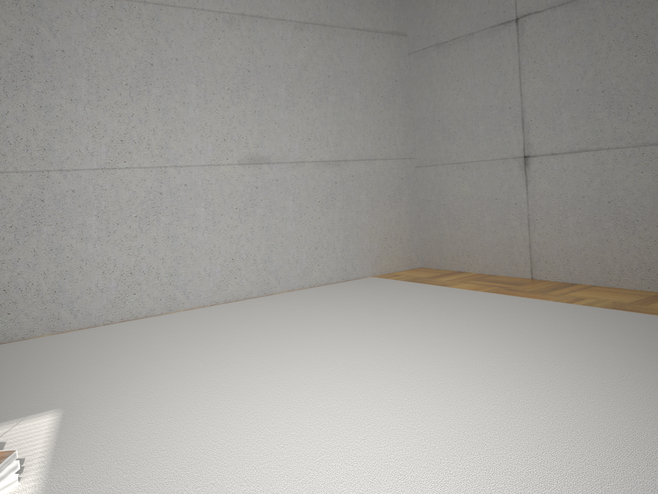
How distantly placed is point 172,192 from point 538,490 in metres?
3.74

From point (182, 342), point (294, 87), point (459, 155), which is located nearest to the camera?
point (182, 342)

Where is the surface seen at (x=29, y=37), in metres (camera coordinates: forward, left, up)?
(4.15, 2.15, 1.50)

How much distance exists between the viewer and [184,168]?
4.87 metres

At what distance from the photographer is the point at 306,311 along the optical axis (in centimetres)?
457

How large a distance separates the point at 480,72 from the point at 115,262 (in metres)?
3.66

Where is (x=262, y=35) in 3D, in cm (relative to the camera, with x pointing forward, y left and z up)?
(522, 60, 191)

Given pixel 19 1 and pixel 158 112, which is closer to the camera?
pixel 19 1

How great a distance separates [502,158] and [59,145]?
3753mm

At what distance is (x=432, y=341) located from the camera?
11.5 ft

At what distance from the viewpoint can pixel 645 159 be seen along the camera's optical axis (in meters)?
4.37

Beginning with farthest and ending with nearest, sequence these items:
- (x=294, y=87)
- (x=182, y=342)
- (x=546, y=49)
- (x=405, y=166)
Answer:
1. (x=405, y=166)
2. (x=294, y=87)
3. (x=546, y=49)
4. (x=182, y=342)

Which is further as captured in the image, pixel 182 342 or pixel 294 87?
pixel 294 87

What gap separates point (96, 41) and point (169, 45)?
572 millimetres

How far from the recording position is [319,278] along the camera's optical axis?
18.7ft

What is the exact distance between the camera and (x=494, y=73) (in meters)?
5.37

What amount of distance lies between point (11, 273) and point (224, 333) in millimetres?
1580

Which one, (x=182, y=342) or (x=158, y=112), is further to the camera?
(x=158, y=112)

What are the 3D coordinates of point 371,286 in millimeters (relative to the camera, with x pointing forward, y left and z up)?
(5466, -392, -361)

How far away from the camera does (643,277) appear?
451cm

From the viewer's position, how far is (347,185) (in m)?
5.85

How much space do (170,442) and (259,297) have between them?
9.88 ft

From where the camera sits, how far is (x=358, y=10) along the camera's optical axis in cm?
583
